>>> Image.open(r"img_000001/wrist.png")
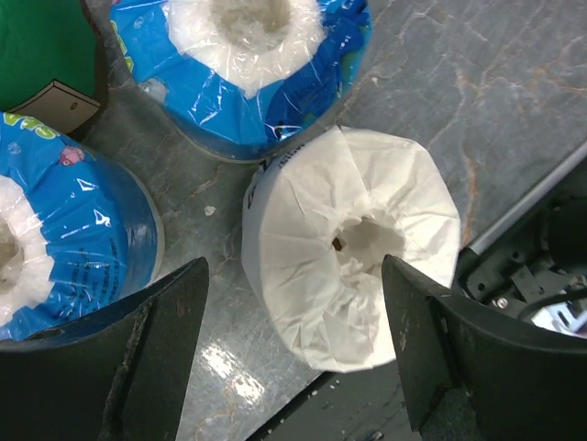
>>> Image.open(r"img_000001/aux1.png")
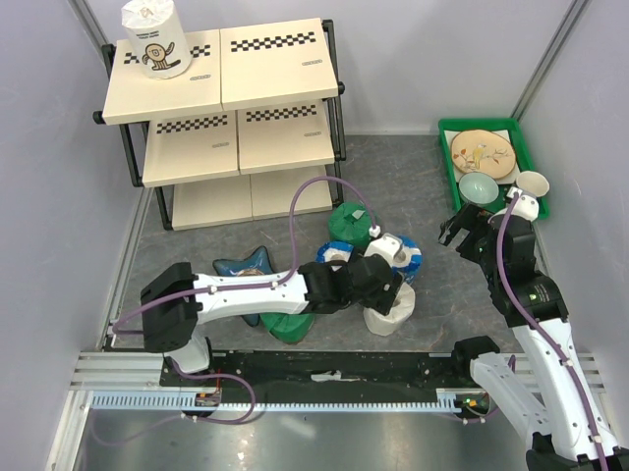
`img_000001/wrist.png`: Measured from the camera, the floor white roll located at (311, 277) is 0.16 m away.
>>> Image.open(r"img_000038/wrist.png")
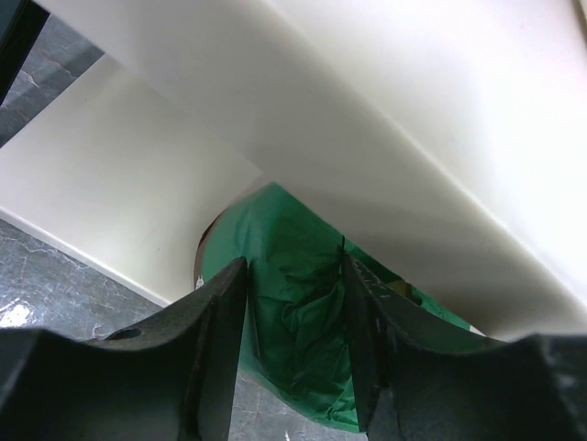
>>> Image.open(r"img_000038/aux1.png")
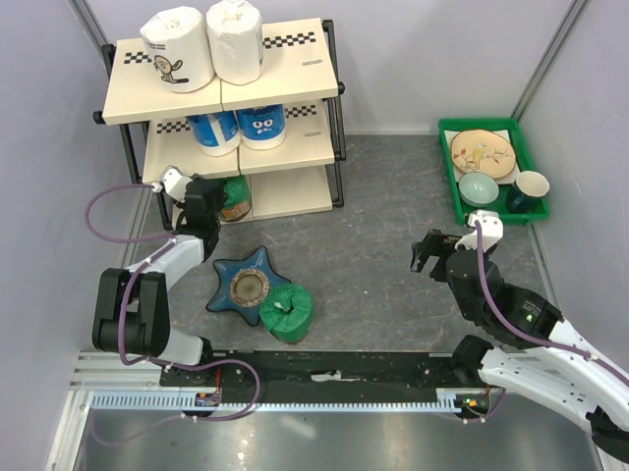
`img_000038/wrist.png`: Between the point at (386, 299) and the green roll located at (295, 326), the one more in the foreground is the point at (386, 299).
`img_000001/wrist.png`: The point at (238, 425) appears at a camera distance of 0.27 m.
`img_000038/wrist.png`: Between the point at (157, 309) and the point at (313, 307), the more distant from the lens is the point at (157, 309).
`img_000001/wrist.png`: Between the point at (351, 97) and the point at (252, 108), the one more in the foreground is the point at (252, 108).
